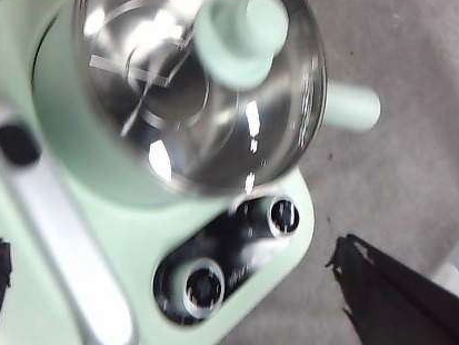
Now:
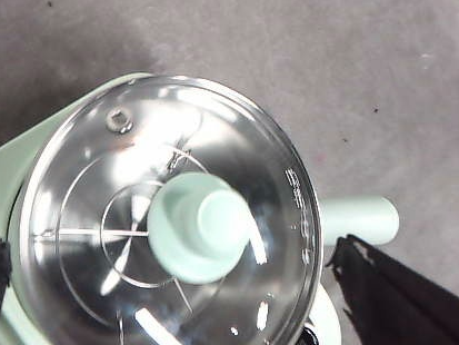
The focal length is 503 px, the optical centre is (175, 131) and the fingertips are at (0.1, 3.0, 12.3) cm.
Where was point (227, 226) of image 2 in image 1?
[273, 19]
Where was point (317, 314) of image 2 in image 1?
[297, 191]
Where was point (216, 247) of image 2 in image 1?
[263, 40]
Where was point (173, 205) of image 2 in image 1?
[220, 13]
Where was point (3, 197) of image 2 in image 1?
[31, 34]
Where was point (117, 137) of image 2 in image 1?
out of view
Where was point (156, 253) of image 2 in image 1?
[202, 58]
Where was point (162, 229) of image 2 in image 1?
[208, 34]
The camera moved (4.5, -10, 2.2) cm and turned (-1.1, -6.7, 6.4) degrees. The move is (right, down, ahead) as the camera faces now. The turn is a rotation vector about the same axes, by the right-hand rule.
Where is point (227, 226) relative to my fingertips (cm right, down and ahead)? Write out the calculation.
Same point in image 1: (273, 19)
Lens distortion: small
With the camera's turn undone = (273, 19) rotated by (1.1, 6.7, -6.4) degrees = (322, -9)
Shift in y = -9 − 226 = -235 px
Pixels from centre = -9 − 131 = -140 px
Depth = (focal length × move down − pixels from centre × move ahead) ÷ shift = (503 × (-10) − (-140) × 2.2) ÷ (-235) = (-5030 − (-308)) ÷ (-235) = -4722 ÷ (-235) = 20.1 cm
Right of the camera = (x − centre x) × depth ÷ focal length = (227 − 175) × 20.1 ÷ 503 = 2.1 cm
Down from the camera = (y − centre y) × depth ÷ focal length = (226 − 131) × 20.1 ÷ 503 = 3.8 cm
Offset = (right, down, depth) − fingertips = (2.1, 3.8, 20.1) − (0.1, 3.0, 12.3) = (2.0, 0.8, 7.8) cm
Would closing now pinch that exact spot? no
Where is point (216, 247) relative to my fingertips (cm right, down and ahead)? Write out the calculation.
Same point in image 1: (263, 40)
Lens distortion: small
With the camera's turn undone = (263, 40) rotated by (1.1, 6.7, -6.4) degrees = (314, 15)
Shift in y = 15 − 247 = -232 px
Pixels from centre = 15 − 131 = -116 px
Depth = (focal length × move down − pixels from centre × move ahead) ÷ shift = (503 × (-10) − (-116) × 2.2) ÷ (-232) = (-5030 − (-255.2)) ÷ (-232) = -4774.8 ÷ (-232) = 20.6 cm
Right of the camera = (x − centre x) × depth ÷ focal length = (216 − 175) × 20.6 ÷ 503 = 1.7 cm
Down from the camera = (y − centre y) × depth ÷ focal length = (247 − 131) × 20.6 ÷ 503 = 4.8 cm
Offset = (right, down, depth) − fingertips = (1.7, 4.8, 20.6) − (0.1, 3.0, 12.3) = (1.6, 1.8, 8.3) cm
Would closing now pinch that exact spot? no
